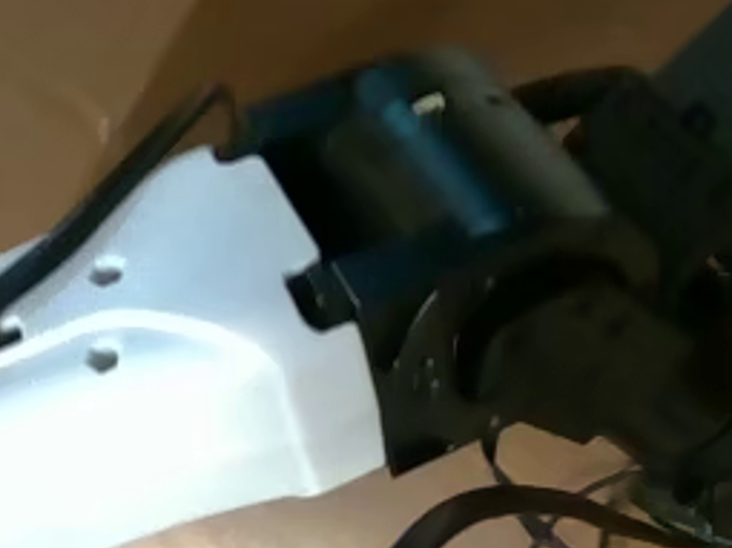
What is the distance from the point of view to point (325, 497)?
1.899ft

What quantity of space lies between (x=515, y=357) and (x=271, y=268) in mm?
51

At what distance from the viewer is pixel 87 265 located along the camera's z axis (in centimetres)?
17.4

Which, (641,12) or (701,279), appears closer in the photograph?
(701,279)

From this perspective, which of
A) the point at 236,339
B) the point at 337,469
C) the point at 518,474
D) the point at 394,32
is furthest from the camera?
the point at 394,32

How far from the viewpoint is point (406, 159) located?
0.18 meters

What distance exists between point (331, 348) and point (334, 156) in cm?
4.6

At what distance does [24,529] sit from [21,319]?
0.125 ft

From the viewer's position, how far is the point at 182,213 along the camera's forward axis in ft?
0.59

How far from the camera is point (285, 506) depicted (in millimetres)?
596

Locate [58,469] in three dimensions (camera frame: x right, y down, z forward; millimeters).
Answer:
(-54, 35, 163)

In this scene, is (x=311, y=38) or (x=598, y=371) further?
(x=311, y=38)

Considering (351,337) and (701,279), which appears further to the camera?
(701,279)

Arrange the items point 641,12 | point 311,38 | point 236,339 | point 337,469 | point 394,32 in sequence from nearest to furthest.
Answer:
point 236,339 → point 337,469 → point 641,12 → point 394,32 → point 311,38

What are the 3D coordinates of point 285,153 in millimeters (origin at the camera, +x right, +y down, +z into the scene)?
(-17, -25, 193)

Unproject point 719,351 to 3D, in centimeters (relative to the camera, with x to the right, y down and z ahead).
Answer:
(8.9, 2.0, 23.4)

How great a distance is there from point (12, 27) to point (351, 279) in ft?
2.42

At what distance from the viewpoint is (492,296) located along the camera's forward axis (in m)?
0.17

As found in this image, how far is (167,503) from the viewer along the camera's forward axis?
178mm

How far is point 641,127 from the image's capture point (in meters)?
0.22

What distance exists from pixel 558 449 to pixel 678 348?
30.7 cm

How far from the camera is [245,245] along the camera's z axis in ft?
0.57

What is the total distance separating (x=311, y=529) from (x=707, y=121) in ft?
1.40
